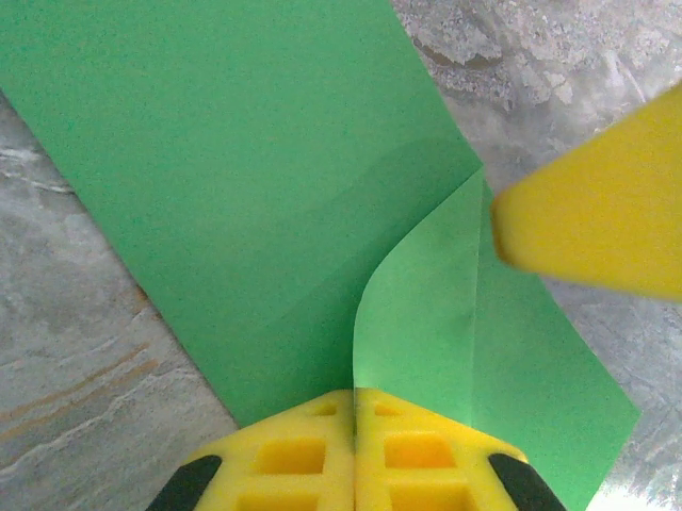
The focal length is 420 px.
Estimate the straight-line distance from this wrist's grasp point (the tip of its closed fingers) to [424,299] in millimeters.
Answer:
35

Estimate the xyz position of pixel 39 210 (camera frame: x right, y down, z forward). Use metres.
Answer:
(-0.054, -0.008, 0.072)

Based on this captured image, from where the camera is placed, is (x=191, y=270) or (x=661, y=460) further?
(x=661, y=460)

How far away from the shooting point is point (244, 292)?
0.088 metres

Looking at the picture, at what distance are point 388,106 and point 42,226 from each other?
86 millimetres

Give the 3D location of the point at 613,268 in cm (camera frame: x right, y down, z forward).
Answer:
(4.3, 0.2, 6.7)

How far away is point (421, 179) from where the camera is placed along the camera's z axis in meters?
0.118

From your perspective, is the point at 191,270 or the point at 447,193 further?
the point at 447,193

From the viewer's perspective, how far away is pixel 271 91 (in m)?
0.098

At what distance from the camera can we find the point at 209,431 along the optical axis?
0.081 m

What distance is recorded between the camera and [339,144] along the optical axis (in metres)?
0.105

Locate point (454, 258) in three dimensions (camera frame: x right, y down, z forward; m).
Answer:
(0.030, 0.001, 0.116)

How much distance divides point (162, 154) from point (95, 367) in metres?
0.042

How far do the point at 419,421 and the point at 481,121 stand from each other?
99mm

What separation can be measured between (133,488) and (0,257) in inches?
1.80

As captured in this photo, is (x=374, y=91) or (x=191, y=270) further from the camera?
(x=374, y=91)

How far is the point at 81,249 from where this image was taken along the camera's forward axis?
75 mm

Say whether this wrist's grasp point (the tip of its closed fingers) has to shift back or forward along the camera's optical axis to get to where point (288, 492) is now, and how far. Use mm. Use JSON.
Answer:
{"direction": "back", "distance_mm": 35}

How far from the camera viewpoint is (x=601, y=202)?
6.8 cm

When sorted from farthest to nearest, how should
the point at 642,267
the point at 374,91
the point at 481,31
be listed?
the point at 481,31, the point at 374,91, the point at 642,267

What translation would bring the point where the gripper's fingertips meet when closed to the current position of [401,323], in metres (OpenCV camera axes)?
(0.012, -0.018, 0.012)

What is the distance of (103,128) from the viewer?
3.12 inches

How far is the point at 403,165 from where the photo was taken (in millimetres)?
115

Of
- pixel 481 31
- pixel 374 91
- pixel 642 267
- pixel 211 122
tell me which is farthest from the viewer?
pixel 481 31

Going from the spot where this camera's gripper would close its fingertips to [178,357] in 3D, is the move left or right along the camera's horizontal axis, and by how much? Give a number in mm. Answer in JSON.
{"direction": "left", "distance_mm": 34}

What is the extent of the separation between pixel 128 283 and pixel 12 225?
20 millimetres
